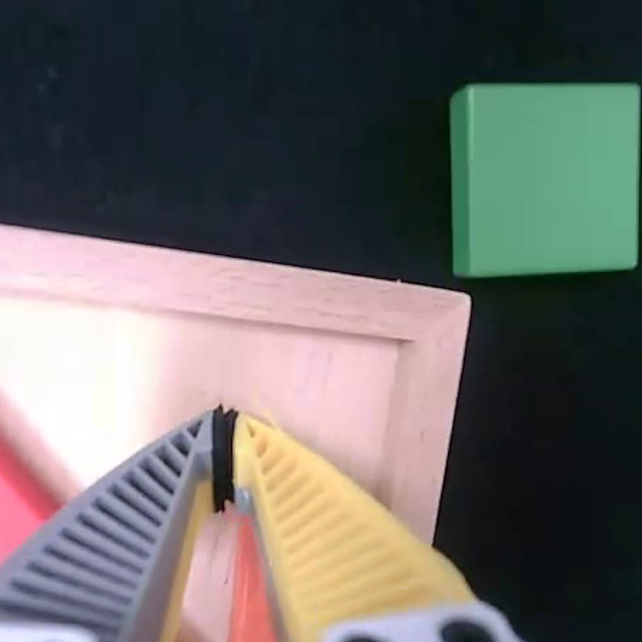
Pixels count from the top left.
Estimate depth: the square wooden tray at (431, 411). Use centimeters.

13.5cm

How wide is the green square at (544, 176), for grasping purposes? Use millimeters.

36mm

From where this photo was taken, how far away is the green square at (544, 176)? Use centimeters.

12.4cm

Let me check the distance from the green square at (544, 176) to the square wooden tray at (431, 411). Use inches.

2.0in

